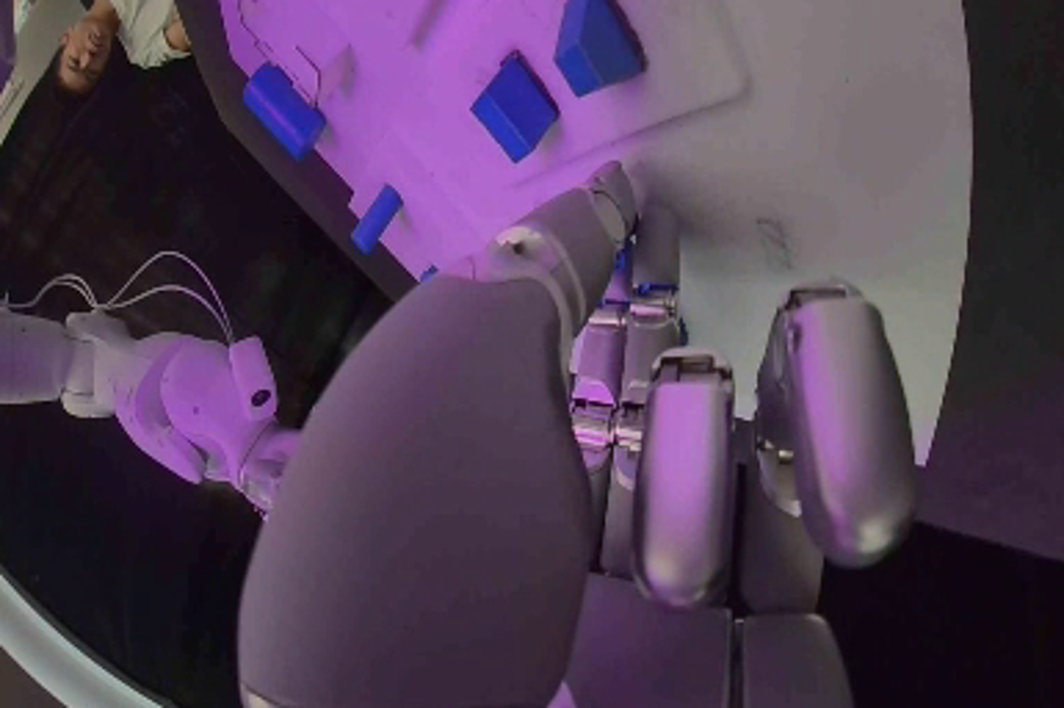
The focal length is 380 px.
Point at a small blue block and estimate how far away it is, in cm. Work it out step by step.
Position in the image: (512, 106)
Endpoints: (489, 80), (542, 133)
Size in the image = √((542 - 489)² + (133 - 80)²) = 75 px
Real size ≈ 2.1 cm
Depth = focal length · real size / size in the image = 380 · 2.1 / 75 = 10.6 cm
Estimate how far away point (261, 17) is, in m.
0.140
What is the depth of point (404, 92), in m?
0.163
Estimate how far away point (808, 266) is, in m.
0.102
